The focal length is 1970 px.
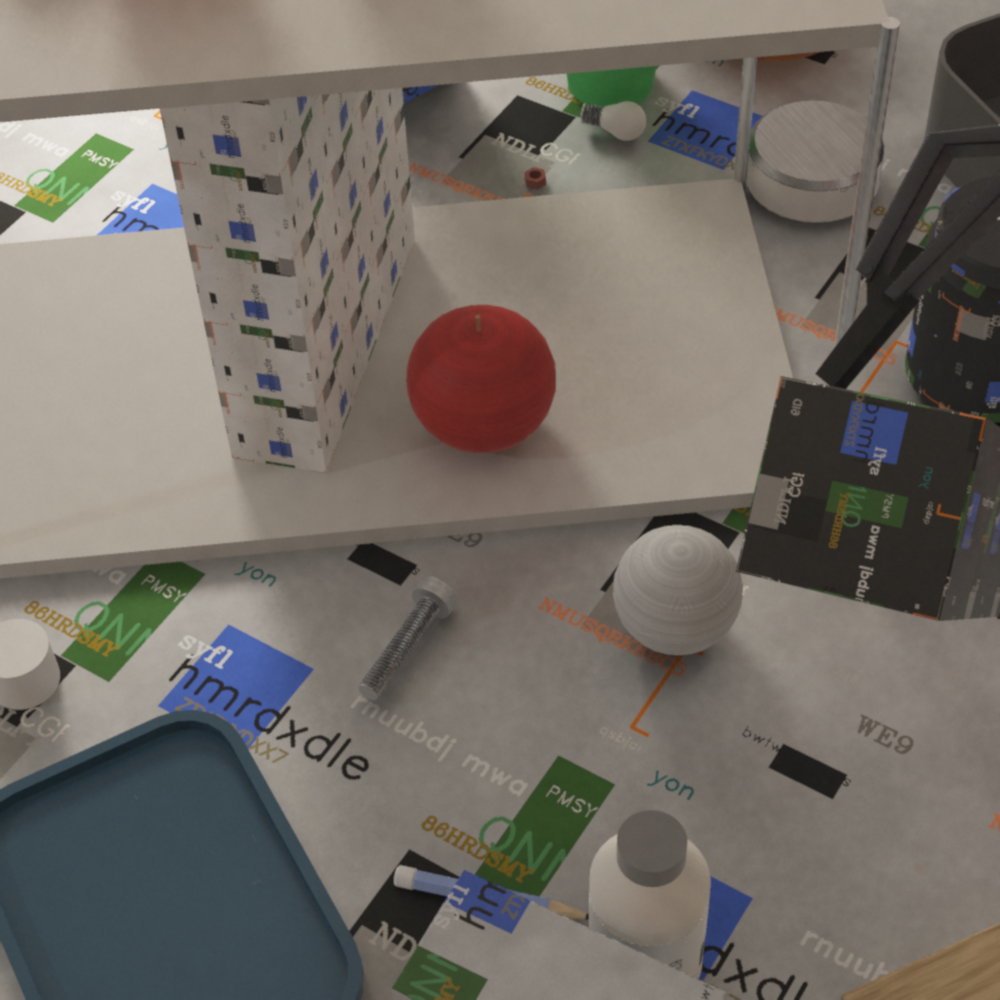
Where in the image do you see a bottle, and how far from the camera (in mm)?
(652, 891), 839 mm

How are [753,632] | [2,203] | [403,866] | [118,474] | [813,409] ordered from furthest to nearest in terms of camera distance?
[2,203] > [118,474] > [753,632] > [403,866] > [813,409]

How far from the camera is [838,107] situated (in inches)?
49.31

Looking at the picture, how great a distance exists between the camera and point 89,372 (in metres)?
1.156

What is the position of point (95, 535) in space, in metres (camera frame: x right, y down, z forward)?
(-0.221, 0.019, 1.077)

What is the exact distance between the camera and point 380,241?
1136mm

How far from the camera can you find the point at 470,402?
1052 millimetres

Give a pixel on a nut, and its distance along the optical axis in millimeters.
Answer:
(535, 174), 1268 millimeters

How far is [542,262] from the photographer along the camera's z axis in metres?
1.203

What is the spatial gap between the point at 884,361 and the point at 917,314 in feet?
0.189

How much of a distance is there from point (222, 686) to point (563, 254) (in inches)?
14.09

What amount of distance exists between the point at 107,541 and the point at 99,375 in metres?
0.126

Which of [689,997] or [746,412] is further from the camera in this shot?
[746,412]

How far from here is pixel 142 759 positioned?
995 mm

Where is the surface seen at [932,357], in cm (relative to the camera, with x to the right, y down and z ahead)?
(24.2, -8.0, 110.3)

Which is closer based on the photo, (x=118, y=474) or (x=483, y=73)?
(x=483, y=73)

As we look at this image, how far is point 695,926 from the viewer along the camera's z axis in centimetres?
85.8

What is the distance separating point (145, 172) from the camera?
1.286 metres

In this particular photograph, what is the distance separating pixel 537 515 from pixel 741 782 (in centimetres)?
19.3
